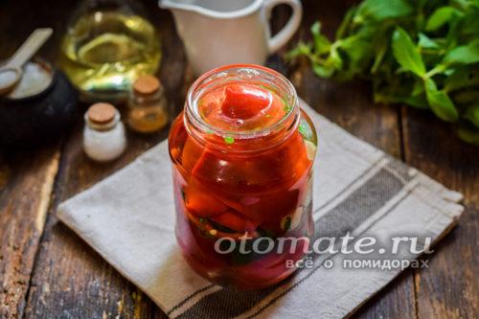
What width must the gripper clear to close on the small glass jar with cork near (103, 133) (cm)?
3.1 cm
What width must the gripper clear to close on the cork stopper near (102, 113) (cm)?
2.2 cm
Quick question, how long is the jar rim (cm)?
7.2 cm
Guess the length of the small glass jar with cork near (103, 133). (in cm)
4.5 cm
